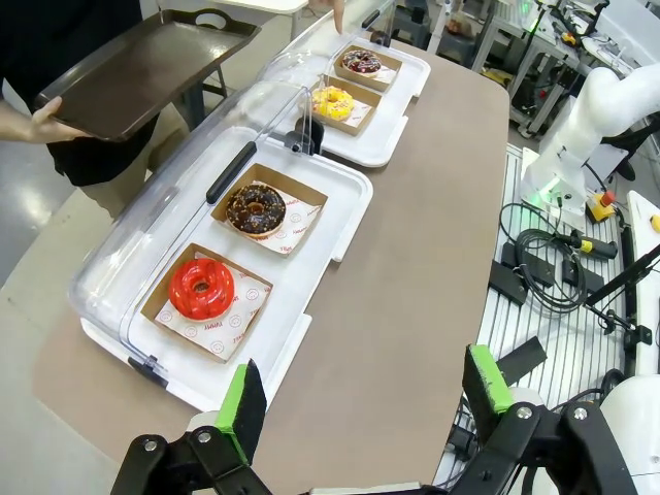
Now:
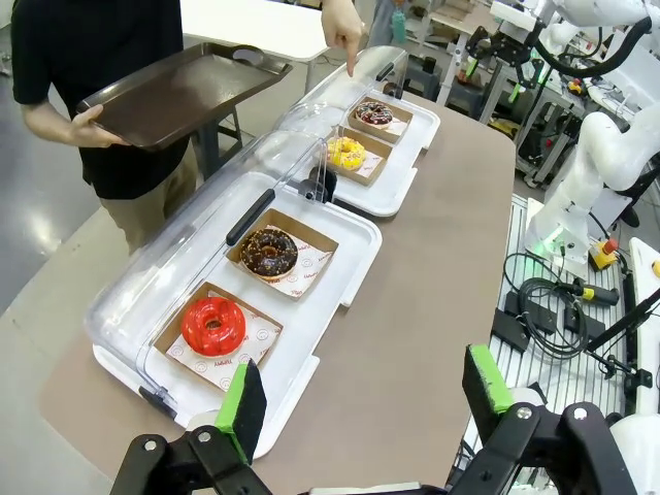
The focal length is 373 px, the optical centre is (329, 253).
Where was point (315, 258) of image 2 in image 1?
[303, 212]
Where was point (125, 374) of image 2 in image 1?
[113, 345]
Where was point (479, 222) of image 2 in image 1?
[473, 171]
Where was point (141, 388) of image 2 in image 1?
[130, 358]
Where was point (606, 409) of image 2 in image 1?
[606, 366]
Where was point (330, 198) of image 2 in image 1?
[317, 150]
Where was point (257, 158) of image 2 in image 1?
[239, 111]
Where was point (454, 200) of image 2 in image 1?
[447, 149]
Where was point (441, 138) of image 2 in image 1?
[432, 86]
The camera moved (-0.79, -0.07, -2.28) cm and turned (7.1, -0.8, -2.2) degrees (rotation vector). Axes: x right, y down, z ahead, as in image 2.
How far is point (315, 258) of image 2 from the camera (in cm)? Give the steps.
Same point in image 1: (303, 212)
Lens distortion: small
Without the rotation = (303, 212) rotated by (-7.1, 0.8, 2.2) degrees = (309, 258)
Parallax in x = 309 - 315 = -6 px, too small to triangulate
Estimated depth ≈ 63.2 cm
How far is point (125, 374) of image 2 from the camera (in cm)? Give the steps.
Same point in image 1: (113, 345)
Lens distortion: too large to triangulate
Estimated depth ≈ 45.1 cm
